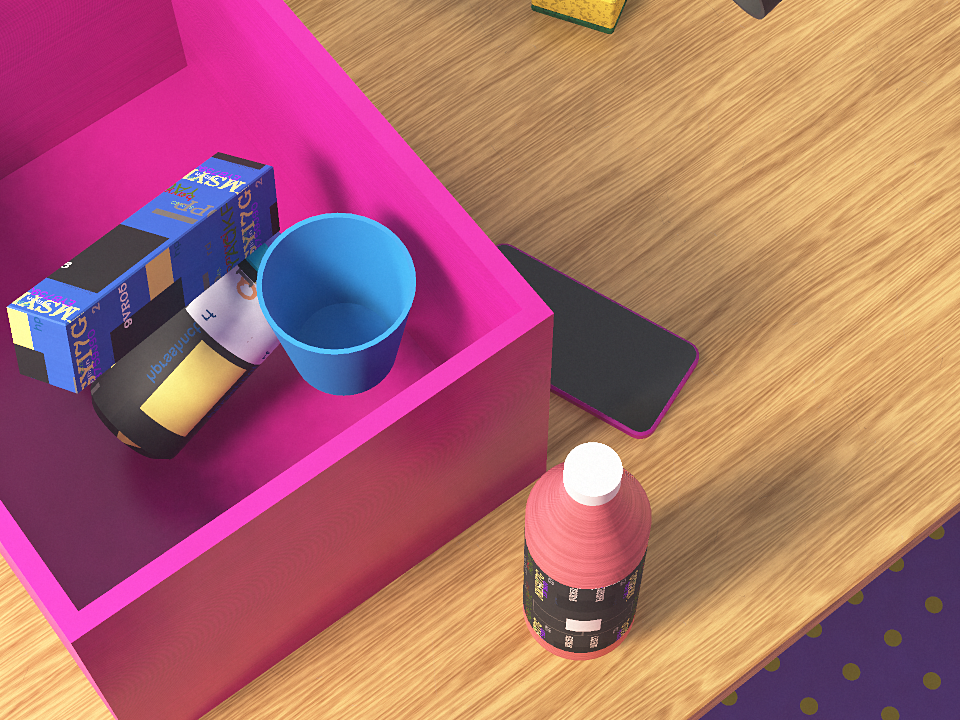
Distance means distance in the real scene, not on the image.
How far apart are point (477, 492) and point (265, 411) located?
6.29 inches

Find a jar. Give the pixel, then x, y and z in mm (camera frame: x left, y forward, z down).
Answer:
(187, 365), at (171, 1194, 3)

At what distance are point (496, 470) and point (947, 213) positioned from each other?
0.370 metres

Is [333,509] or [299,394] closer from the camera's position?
[333,509]

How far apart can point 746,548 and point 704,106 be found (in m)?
0.320

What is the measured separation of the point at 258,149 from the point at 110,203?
0.105m

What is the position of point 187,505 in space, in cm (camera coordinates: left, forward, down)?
(18.1, 126.3, 9.0)

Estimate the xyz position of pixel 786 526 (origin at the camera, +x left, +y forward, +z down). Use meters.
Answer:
(-0.189, 1.256, 0.103)

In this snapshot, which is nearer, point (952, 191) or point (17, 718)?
point (17, 718)

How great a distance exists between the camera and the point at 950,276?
52.36 inches

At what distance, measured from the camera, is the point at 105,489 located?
1.268m

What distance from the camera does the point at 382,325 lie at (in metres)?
1.205

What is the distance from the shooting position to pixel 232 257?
45.36 inches

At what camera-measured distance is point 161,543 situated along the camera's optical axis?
1.252m

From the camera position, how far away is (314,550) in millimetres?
1116

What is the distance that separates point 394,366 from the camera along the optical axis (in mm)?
1302

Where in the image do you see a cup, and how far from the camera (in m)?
[338, 299], 1.208 m

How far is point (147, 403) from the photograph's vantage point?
120.0 cm

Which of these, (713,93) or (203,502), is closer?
(203,502)
